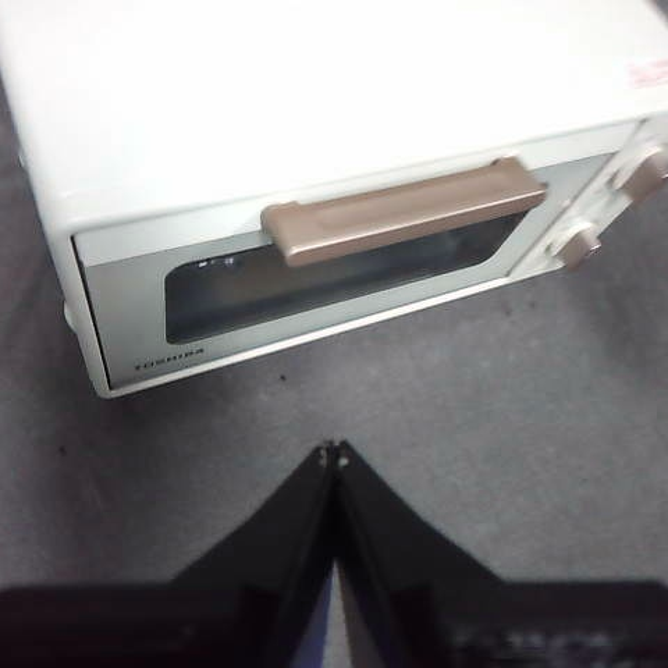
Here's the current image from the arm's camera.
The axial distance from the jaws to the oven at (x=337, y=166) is 6.6 in.
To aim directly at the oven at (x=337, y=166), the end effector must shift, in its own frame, up.
